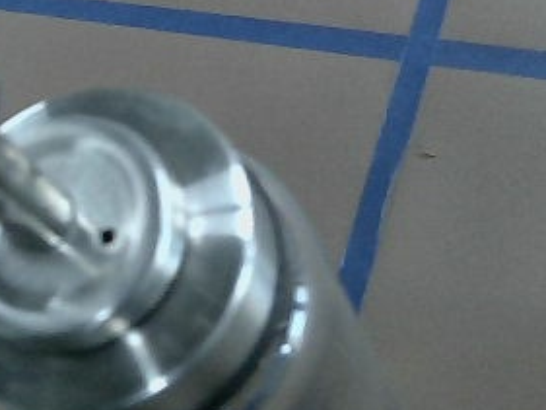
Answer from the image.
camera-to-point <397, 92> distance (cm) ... 31
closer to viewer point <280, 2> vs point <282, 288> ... point <282, 288>
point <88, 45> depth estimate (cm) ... 34
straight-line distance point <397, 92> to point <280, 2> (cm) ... 6
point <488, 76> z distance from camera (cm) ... 30
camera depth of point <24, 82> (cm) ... 34
